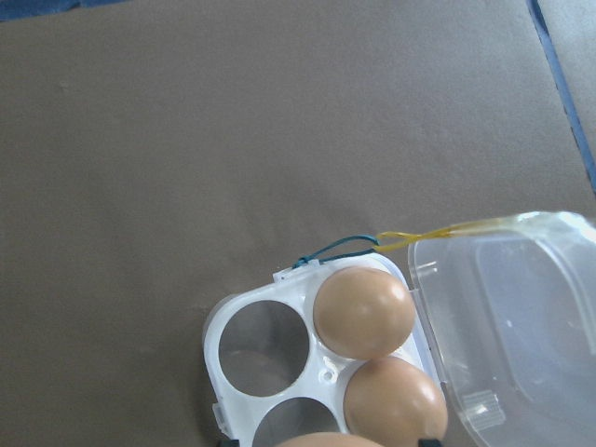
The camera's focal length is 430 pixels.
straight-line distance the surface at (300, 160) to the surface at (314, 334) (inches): 3.8
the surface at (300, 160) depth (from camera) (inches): 9.6
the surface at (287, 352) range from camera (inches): 9.0
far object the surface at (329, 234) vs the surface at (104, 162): surface at (329, 234)
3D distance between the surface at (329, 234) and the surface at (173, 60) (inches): 4.9
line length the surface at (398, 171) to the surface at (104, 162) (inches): 6.5
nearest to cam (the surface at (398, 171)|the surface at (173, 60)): surface at (173, 60)
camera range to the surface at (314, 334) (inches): 8.1
